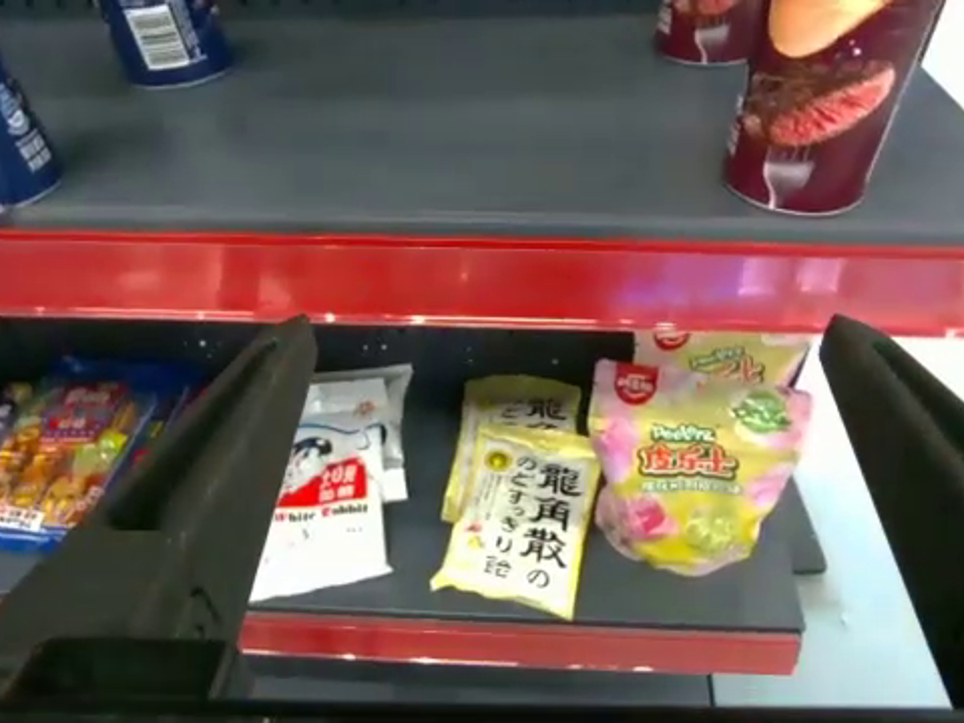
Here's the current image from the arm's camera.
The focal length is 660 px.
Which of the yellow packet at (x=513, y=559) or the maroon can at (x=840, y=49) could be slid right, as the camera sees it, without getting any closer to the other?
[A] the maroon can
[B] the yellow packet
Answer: A
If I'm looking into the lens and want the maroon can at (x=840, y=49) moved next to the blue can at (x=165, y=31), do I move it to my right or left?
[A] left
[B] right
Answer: B
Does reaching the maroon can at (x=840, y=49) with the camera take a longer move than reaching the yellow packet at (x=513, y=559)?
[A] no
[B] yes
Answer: A
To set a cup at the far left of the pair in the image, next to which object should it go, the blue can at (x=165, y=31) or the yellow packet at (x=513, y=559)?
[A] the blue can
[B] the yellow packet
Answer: A
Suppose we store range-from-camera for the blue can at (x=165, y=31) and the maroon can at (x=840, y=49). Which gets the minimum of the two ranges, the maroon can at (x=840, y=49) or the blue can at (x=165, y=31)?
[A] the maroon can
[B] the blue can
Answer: A
